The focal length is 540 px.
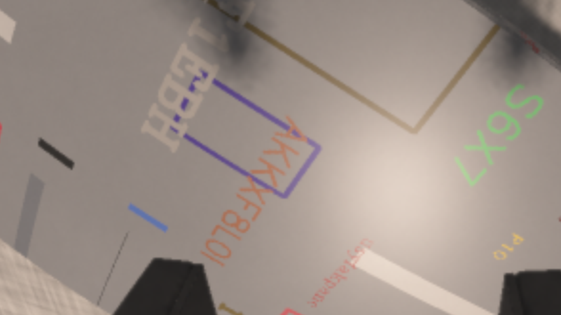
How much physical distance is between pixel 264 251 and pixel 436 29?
0.083 meters

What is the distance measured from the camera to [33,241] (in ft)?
0.613

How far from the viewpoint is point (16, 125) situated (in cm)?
16.1

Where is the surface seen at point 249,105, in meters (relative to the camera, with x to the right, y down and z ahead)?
(-0.008, -0.013, 0.137)

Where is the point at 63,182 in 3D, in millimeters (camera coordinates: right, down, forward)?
(-71, 9, 167)

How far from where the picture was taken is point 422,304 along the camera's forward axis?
0.159 metres

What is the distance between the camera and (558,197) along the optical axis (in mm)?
130

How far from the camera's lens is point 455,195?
0.137 metres

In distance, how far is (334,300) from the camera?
0.165 m

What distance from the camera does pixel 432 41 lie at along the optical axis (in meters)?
0.118

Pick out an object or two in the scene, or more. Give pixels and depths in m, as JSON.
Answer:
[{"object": "book", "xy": [283, 119], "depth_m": 0.137}]

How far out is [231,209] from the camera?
0.155 metres
